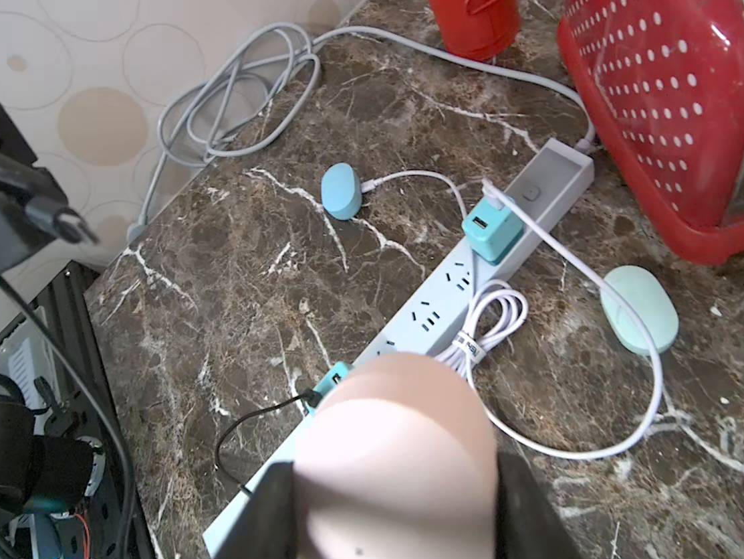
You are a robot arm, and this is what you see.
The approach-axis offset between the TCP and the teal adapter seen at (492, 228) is 23 cm.
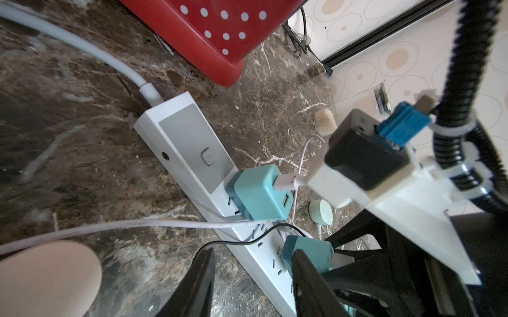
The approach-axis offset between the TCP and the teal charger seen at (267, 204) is 5 cm.
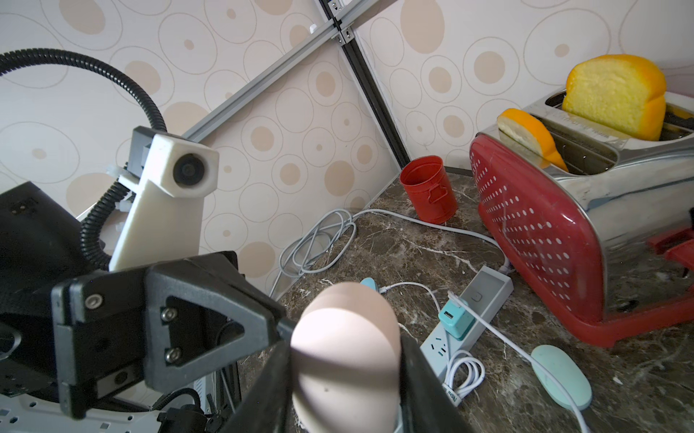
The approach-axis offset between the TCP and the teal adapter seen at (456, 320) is 17 cm.
